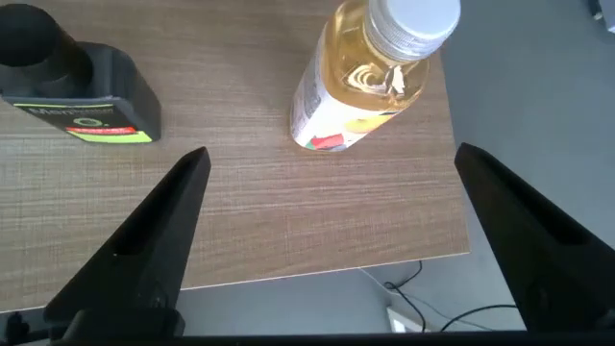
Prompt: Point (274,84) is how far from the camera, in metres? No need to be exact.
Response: 0.31

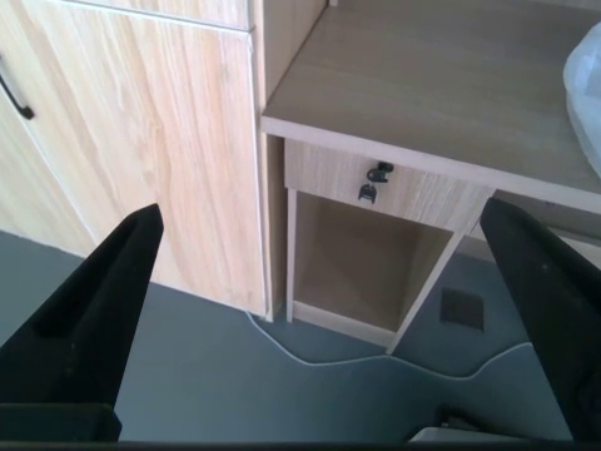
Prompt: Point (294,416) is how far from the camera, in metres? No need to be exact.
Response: 0.97

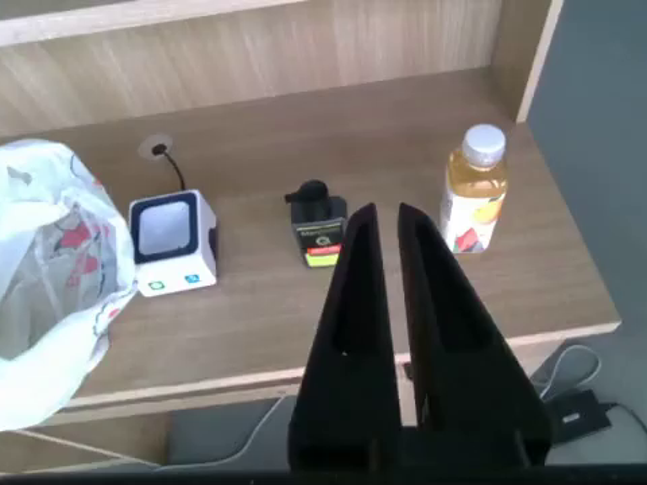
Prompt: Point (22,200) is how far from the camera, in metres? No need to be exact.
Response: 0.61

